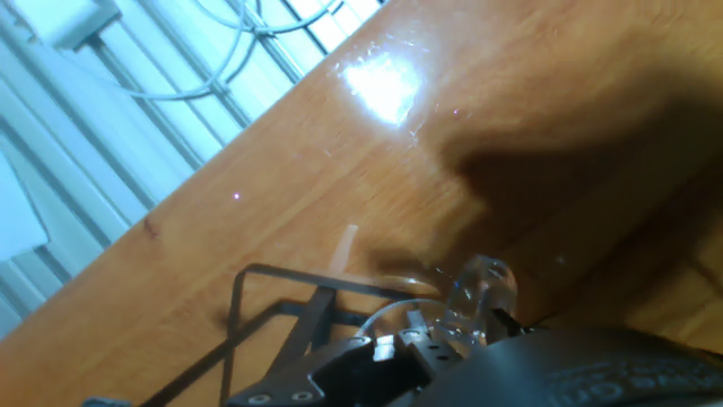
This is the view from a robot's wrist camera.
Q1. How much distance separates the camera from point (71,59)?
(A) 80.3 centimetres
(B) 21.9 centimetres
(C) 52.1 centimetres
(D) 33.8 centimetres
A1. (D) 33.8 centimetres

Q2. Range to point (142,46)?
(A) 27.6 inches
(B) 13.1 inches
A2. (B) 13.1 inches

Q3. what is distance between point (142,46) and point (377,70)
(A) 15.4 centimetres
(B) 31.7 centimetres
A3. (A) 15.4 centimetres

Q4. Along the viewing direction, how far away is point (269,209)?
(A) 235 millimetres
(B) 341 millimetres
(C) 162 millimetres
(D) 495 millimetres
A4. (B) 341 millimetres

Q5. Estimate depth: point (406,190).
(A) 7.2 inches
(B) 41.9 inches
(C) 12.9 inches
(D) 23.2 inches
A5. (C) 12.9 inches

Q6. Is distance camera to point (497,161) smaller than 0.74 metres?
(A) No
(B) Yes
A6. (B) Yes

